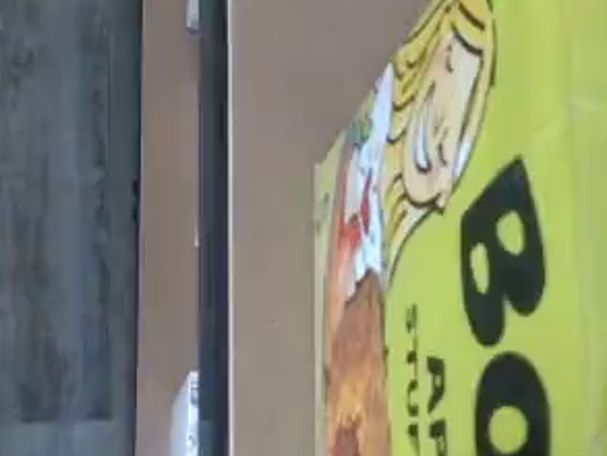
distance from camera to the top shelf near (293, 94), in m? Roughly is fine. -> 0.30 metres
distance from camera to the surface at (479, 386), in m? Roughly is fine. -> 0.15 metres
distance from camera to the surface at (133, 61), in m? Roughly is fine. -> 1.07 metres
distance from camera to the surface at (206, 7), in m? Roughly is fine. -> 0.34 metres
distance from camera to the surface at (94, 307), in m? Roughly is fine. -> 1.01 metres
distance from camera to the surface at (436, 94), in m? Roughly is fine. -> 0.18 metres
